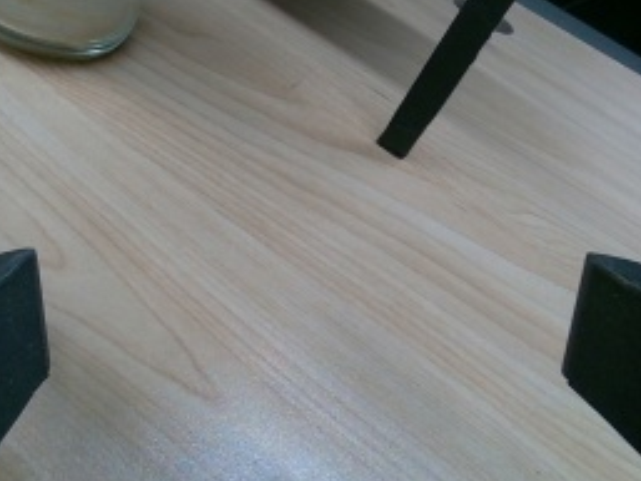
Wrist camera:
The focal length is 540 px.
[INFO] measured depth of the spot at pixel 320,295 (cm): 11.4
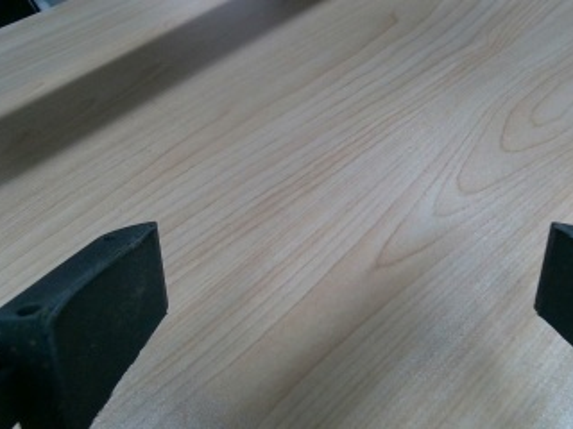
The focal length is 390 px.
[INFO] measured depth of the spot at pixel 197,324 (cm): 13.7
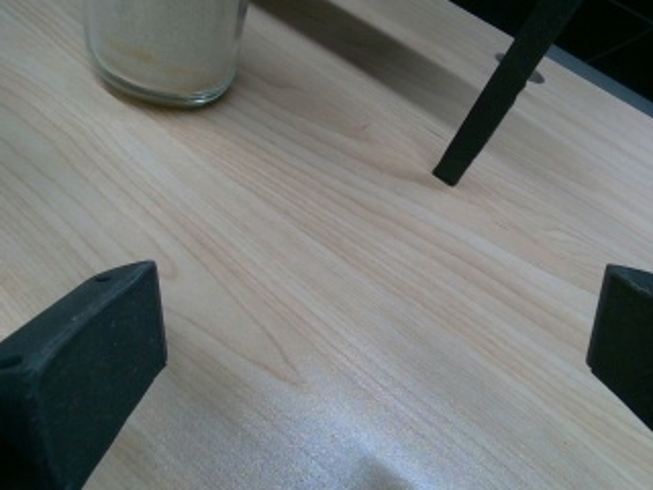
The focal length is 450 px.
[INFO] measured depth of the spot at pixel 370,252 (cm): 12.2
